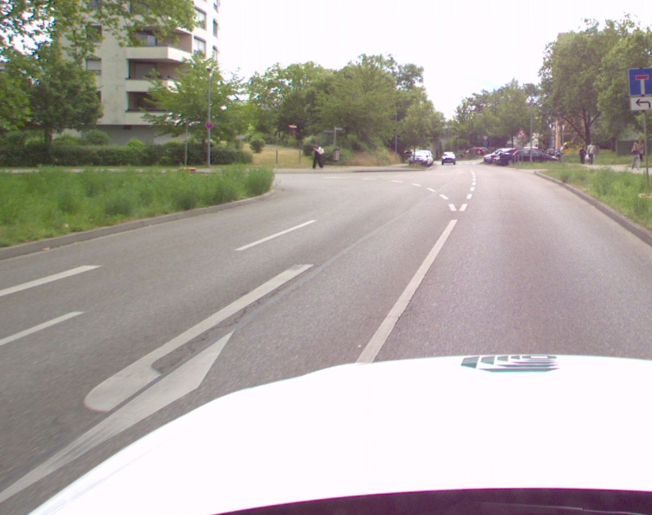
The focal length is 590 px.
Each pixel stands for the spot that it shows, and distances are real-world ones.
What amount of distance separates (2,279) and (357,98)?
40.2 metres

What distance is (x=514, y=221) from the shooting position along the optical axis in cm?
1052

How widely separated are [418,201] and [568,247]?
24.4ft

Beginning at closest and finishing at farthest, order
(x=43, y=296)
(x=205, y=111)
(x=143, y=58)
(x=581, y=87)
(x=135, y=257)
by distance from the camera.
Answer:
(x=43, y=296) → (x=135, y=257) → (x=205, y=111) → (x=143, y=58) → (x=581, y=87)

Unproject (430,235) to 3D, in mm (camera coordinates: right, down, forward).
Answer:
(1667, -311, 9441)

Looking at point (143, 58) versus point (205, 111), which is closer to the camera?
point (205, 111)

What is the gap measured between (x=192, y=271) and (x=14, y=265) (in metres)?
2.55

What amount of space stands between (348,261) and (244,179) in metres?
10.5

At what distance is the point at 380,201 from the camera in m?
15.2

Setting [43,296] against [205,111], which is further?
[205,111]

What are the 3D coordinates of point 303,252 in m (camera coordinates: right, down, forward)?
(-0.24, -0.09, 8.74)

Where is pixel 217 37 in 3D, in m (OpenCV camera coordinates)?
(-11.32, -23.10, 65.35)

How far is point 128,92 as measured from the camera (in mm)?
54374

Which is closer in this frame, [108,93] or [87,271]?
[87,271]

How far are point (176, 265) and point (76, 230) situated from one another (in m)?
3.25

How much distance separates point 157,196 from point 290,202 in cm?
312

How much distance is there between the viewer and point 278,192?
63.5 ft

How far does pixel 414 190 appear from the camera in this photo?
1877 cm

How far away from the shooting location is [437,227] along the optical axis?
403 inches

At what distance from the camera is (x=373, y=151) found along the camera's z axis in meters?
52.2

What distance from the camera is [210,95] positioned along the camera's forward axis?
126 feet

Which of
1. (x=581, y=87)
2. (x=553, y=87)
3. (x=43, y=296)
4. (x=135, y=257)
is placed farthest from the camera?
(x=553, y=87)

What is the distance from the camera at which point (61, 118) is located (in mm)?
37817
